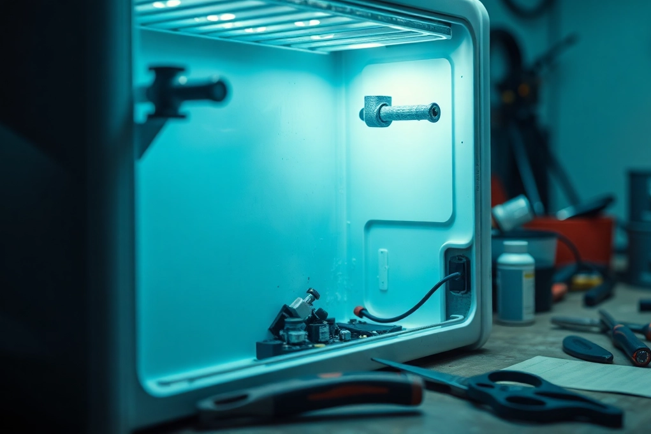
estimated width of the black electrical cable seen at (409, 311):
0.2 inches
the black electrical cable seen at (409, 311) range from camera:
38.3 inches
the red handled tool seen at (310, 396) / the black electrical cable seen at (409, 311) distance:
7.8 inches
